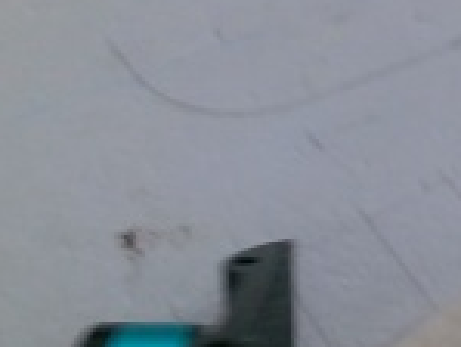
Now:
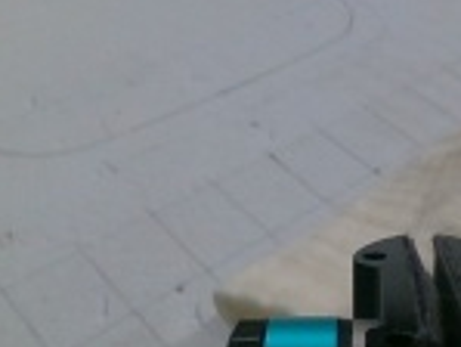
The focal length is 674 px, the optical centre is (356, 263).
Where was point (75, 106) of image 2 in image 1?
[270, 47]
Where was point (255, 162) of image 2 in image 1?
out of view
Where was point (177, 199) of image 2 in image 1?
[400, 200]
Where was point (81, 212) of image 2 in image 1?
[277, 205]
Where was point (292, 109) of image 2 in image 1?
out of view
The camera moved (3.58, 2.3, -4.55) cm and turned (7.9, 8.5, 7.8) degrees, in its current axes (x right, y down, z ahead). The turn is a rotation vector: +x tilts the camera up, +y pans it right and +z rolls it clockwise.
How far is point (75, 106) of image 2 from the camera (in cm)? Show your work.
In image 1: (270, 47)
Lens distortion: small
Corrected for the turn = (270, 47) rotated by (-7.9, -8.5, -7.8) degrees = (148, 161)
Disparity in x = 148 - 75 = 73 px
Pixels from centre = 148 - 356 = -208 px
Depth = (focal length * move right - pixels from centre * move ahead) / disparity = (674 * 3.58 - (-208) * (-4.55)) / 73 = (2412.92 - 946.4) / 73 = 1466.52 / 73 = 20.1 cm
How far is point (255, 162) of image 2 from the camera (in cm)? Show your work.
In image 1: out of view, so can't triangulate
Depth ~ 19.2 cm
